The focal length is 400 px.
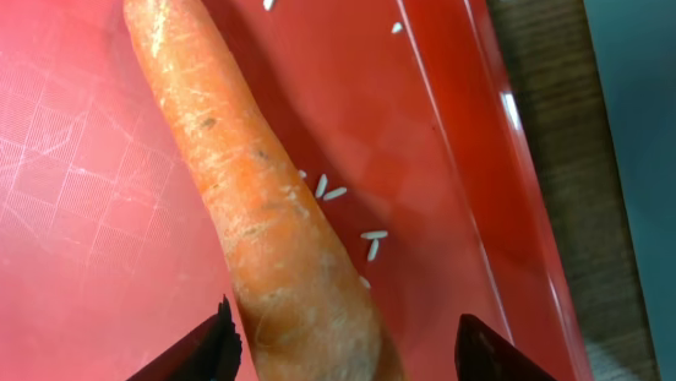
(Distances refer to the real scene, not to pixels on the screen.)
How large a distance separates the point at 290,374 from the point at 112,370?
0.224ft

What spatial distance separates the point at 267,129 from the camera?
0.099 m

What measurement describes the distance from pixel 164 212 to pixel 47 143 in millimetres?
36

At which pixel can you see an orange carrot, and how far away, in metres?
(261, 218), 0.091 metres

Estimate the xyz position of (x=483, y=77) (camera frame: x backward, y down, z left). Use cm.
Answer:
(-10.0, -2.8, -3.7)

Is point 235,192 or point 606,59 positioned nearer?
point 235,192

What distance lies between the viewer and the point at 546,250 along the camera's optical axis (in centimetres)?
10.7

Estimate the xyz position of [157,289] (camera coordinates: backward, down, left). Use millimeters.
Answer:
(-119, 30, 54)

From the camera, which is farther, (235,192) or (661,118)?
(661,118)

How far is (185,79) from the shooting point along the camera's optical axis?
0.093m

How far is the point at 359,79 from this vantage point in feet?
0.366

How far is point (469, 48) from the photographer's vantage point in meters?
0.100

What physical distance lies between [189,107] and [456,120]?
70 millimetres

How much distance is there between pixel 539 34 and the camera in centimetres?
11.4

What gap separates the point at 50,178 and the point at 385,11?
10.4 centimetres

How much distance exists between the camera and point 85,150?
11.2 cm

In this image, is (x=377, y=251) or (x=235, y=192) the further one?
(x=377, y=251)

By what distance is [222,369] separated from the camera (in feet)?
0.279
